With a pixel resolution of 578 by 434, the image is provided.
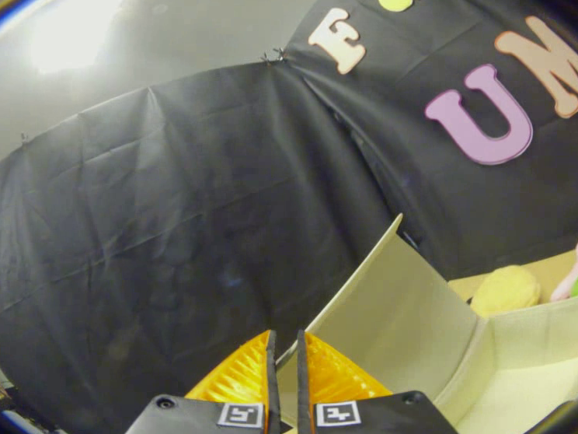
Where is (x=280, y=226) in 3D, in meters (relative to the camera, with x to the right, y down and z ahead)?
(-0.028, 0.037, 0.865)

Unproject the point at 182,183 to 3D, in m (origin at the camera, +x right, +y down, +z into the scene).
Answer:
(-0.362, -0.134, 0.818)

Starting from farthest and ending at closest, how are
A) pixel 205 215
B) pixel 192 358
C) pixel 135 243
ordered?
pixel 205 215 → pixel 135 243 → pixel 192 358

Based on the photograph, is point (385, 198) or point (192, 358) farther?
point (385, 198)

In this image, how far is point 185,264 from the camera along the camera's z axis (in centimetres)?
70.8

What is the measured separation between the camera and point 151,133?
858 mm

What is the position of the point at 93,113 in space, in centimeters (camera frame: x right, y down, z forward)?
(-87.1, -55.7, 79.9)

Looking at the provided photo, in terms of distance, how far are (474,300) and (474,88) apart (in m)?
0.76

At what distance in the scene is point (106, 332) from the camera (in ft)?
1.77

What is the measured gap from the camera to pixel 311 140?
1.10 m

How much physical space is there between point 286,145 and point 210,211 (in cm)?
45.9

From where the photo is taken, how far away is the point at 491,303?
0.37 m

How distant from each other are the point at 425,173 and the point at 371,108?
0.41 m

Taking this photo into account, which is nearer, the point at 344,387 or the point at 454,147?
the point at 344,387

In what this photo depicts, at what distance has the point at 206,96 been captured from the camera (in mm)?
1032

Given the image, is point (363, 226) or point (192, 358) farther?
point (363, 226)

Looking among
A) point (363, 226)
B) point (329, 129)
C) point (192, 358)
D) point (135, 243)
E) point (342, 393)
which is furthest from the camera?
point (329, 129)

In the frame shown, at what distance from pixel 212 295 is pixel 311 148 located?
78.3 centimetres

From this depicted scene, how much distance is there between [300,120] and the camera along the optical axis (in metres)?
1.14

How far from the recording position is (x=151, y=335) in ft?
1.92

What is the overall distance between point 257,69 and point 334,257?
125.7cm

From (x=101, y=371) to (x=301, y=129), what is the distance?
1.33 m

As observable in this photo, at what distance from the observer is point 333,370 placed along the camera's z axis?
94mm
